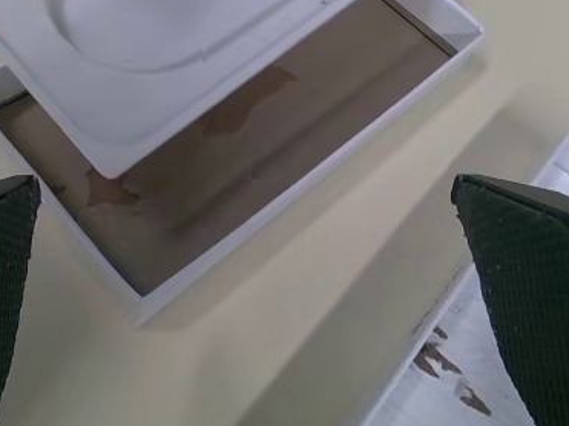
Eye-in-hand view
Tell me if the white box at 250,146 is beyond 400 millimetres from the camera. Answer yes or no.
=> No
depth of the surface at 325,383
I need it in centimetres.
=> 17.4
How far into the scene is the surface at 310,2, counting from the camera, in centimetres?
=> 18.4
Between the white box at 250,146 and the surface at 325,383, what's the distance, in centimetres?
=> 7.8
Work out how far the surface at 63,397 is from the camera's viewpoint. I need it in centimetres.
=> 15.3
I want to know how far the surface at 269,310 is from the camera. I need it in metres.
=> 0.180
